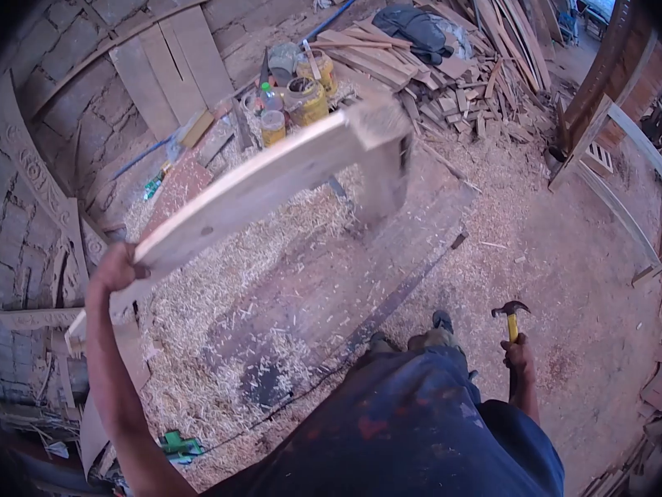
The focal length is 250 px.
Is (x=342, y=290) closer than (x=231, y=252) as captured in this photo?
Yes

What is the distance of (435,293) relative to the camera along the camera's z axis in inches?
55.13

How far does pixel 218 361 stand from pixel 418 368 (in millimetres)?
726

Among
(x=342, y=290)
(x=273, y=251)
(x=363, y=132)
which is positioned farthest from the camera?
(x=273, y=251)

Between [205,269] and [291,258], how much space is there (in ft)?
1.226

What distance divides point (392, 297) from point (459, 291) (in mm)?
537

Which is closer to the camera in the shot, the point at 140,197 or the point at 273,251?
the point at 273,251

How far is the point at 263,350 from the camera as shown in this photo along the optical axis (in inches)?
30.85

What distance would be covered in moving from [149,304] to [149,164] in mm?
652

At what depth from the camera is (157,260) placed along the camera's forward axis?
1.345 feet

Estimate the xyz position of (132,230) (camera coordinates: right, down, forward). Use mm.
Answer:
(-983, -96, 969)

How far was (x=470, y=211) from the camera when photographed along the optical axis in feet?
4.288

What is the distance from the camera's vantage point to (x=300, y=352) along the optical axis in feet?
2.500

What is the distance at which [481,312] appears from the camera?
1308mm

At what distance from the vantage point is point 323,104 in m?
0.839

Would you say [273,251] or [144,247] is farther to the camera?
[273,251]

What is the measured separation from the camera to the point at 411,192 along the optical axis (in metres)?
0.823

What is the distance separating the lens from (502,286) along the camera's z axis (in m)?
1.309

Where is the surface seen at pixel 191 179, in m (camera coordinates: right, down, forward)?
(-0.534, -0.266, 0.846)

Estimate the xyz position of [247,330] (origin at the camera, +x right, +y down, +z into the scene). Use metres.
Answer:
(-0.289, 0.282, 0.812)

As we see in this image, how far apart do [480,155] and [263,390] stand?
152.2 cm

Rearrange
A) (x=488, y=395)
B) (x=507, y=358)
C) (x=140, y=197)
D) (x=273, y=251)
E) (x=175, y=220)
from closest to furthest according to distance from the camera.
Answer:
(x=175, y=220) → (x=507, y=358) → (x=273, y=251) → (x=140, y=197) → (x=488, y=395)

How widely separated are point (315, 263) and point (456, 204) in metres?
0.520
